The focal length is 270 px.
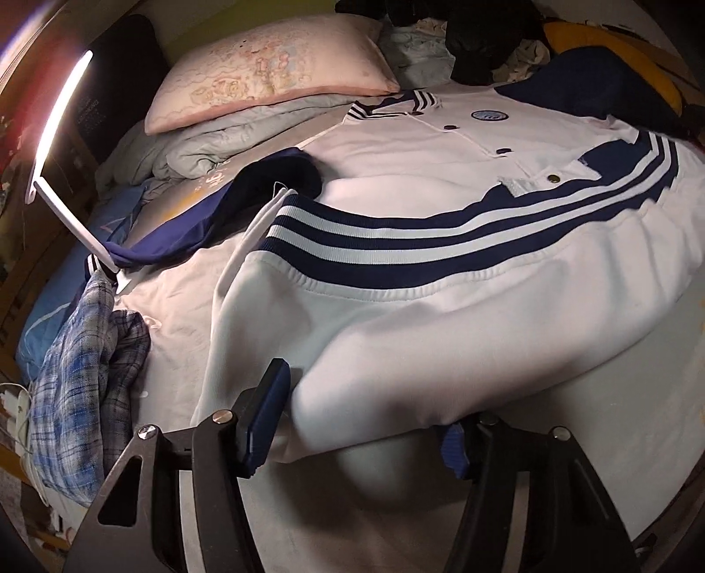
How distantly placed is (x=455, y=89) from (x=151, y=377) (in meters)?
0.734

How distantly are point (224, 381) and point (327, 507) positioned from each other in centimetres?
7.5

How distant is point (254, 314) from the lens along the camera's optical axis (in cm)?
12.5

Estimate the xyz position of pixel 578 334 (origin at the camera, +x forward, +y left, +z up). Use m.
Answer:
(0.076, -0.088, -0.016)

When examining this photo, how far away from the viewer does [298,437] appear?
0.095 m

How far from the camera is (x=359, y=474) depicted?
10.1 centimetres

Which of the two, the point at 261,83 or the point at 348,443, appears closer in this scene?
the point at 348,443

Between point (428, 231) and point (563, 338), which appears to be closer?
point (563, 338)

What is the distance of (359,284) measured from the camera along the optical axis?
0.140m

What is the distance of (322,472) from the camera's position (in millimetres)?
105

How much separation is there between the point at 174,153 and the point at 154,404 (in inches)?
25.76

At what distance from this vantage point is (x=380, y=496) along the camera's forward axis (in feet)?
0.302

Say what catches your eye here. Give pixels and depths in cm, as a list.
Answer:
- folded white jacket [441,273]: 13.6 cm

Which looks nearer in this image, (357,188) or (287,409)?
(287,409)

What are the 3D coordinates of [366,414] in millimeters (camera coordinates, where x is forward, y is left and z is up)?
(88, -6, -42)

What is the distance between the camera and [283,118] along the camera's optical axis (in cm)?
53.3

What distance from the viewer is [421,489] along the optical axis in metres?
0.089

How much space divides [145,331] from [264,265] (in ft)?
0.606
